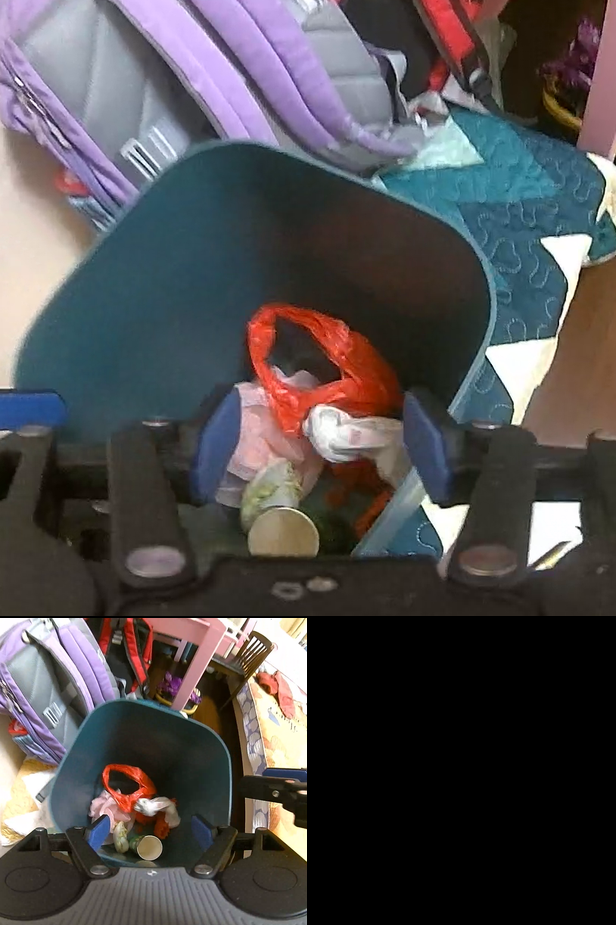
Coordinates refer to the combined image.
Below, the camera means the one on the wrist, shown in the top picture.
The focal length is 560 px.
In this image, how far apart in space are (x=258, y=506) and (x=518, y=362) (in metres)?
0.280

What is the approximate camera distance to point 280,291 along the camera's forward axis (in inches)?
17.91

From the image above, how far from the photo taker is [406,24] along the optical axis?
0.584 m

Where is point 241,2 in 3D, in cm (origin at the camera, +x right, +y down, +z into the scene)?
(-6.2, -27.5, 45.5)

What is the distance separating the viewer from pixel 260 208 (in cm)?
37.5

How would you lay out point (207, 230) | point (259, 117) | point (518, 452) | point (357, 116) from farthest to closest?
point (357, 116) → point (259, 117) → point (207, 230) → point (518, 452)

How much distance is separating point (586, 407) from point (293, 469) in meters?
0.594

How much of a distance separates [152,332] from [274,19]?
30.2cm

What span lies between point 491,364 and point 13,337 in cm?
53.6

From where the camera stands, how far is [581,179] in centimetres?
59.2

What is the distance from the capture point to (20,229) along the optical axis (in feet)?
1.834

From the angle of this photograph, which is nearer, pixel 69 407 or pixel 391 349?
pixel 69 407

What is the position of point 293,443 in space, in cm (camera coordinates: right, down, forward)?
(-1.2, 11.3, 45.9)

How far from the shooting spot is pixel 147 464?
8.2 cm

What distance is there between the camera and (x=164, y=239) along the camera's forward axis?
1.181 ft

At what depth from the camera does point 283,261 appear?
1.382ft

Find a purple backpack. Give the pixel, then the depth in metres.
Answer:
[184,31], 0.420 metres

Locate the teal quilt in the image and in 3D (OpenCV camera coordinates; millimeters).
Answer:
[518,200], at (237, -120, 596)

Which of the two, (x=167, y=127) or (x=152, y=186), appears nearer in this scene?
(x=152, y=186)
